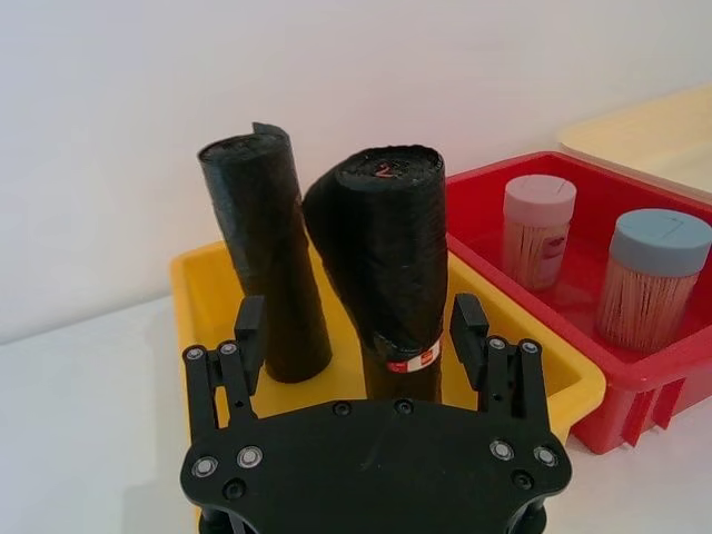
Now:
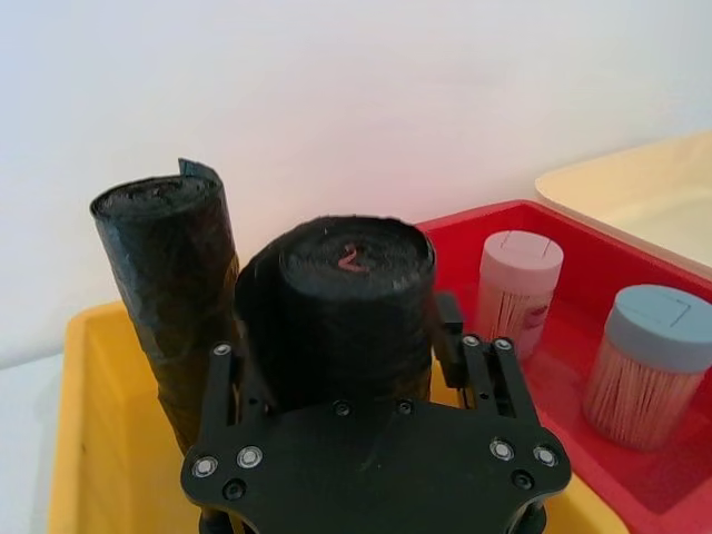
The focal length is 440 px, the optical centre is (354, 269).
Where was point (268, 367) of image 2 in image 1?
[332, 262]
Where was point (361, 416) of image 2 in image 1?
on the gripper
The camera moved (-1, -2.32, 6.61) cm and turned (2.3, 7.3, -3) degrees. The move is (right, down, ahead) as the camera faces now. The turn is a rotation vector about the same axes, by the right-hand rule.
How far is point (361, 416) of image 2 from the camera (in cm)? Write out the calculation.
Same point in image 1: it moves with the camera, so can't triangulate
Estimated depth: about 12.4 cm
